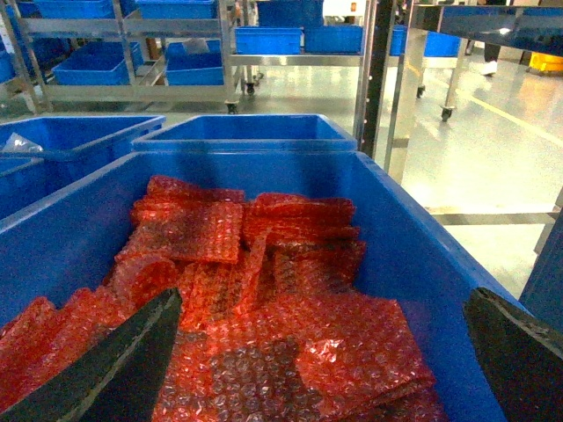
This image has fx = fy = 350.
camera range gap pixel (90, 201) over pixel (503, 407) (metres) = 0.294
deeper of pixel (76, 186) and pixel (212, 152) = pixel (212, 152)
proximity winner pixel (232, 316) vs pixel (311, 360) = pixel (311, 360)
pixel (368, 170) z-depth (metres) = 0.442
